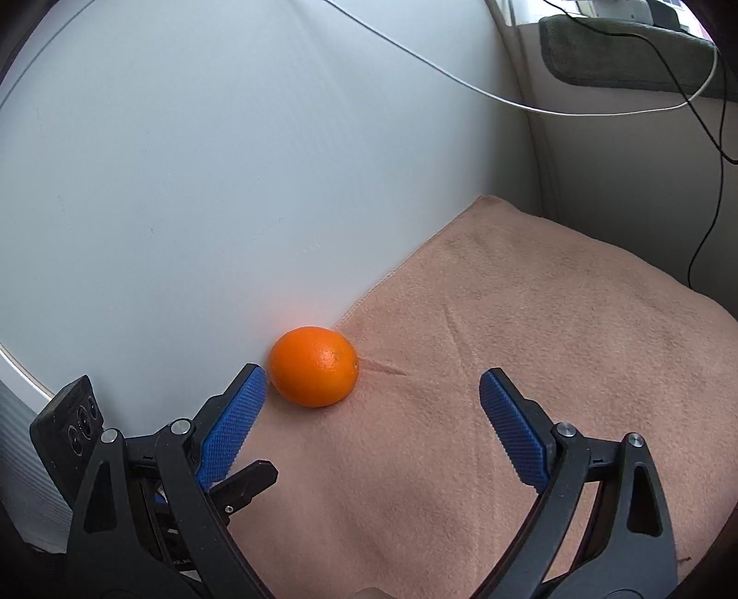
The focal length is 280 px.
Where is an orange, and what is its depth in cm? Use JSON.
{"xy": [313, 362], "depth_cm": 19.5}
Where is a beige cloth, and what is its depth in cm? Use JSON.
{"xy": [398, 491], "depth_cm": 14.7}
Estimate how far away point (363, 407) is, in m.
0.202
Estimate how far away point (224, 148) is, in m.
0.154
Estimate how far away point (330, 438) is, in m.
0.194
